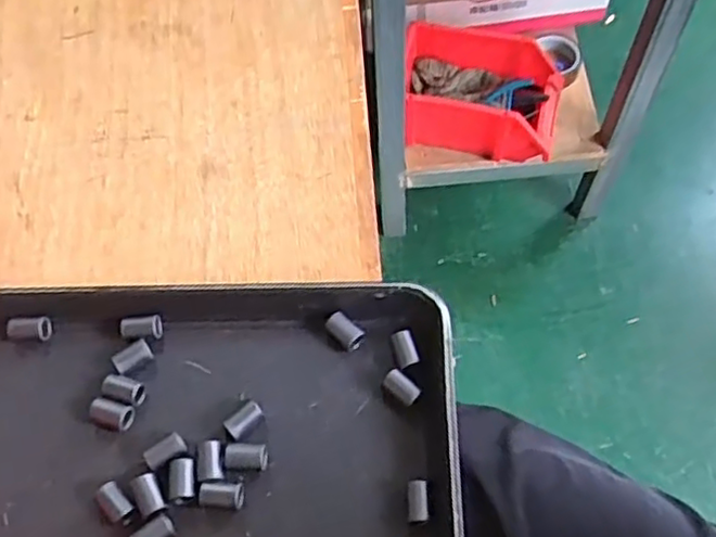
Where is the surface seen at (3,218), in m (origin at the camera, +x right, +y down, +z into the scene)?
(-0.228, -0.032, 0.463)

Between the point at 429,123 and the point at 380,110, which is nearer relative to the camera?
the point at 380,110

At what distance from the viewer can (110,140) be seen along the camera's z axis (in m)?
0.49

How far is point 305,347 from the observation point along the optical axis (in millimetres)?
406

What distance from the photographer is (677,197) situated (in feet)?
4.16

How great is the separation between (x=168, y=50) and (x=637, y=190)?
0.96 m

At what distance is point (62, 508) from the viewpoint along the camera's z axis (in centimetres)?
37.3

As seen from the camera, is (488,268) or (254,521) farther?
(488,268)

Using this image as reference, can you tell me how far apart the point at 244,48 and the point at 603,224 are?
0.92m

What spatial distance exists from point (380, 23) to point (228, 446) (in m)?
0.61

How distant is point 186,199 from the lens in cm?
46.2

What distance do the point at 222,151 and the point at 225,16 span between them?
127 millimetres

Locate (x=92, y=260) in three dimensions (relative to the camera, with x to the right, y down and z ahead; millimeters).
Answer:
(-164, -5, 443)

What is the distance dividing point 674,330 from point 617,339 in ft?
0.33

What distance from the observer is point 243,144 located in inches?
18.88

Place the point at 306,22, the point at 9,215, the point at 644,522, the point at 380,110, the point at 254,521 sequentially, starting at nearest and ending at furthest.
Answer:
the point at 254,521 → the point at 644,522 → the point at 9,215 → the point at 306,22 → the point at 380,110

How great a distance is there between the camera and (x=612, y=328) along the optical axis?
1.20 m

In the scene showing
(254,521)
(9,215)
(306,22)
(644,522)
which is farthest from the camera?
(306,22)

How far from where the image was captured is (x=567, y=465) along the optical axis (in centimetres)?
42.2

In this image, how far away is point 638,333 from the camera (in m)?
1.19

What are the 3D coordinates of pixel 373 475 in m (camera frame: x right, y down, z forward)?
(0.008, 0.107, 0.370)

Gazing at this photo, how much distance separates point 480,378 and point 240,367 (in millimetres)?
815

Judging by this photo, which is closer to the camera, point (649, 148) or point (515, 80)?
point (515, 80)
